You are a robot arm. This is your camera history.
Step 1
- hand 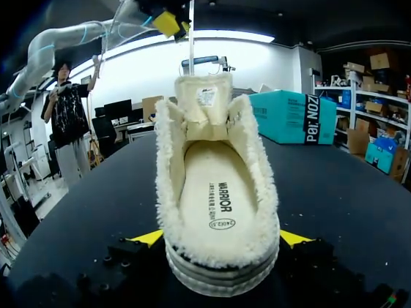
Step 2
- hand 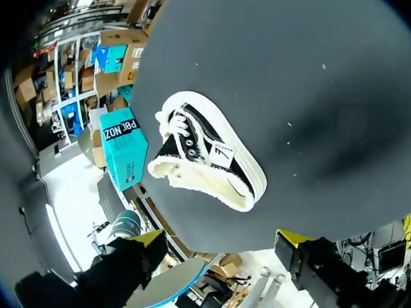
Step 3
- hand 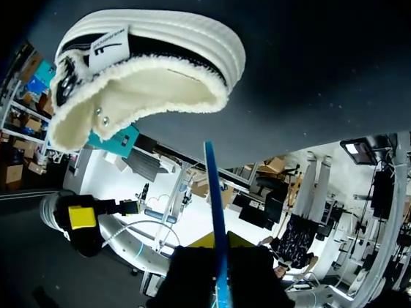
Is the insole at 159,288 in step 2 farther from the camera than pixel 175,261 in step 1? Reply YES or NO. YES
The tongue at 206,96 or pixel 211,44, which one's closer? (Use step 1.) the tongue at 206,96
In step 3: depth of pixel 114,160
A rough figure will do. 3.3 metres
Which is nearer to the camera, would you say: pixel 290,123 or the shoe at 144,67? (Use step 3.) the shoe at 144,67
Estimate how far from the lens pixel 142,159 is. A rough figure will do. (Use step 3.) 3.2 metres
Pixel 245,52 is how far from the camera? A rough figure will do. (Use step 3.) 0.1 metres
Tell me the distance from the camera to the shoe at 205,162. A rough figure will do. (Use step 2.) 0.2 metres
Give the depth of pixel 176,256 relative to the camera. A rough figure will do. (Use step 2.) 1.2 metres
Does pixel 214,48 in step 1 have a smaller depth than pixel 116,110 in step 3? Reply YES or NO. NO
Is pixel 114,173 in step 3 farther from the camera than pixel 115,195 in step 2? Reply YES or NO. YES
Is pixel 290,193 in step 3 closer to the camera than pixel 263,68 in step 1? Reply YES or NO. YES
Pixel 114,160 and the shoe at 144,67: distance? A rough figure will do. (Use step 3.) 3.9 metres
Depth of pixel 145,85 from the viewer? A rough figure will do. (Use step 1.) 2.9 metres
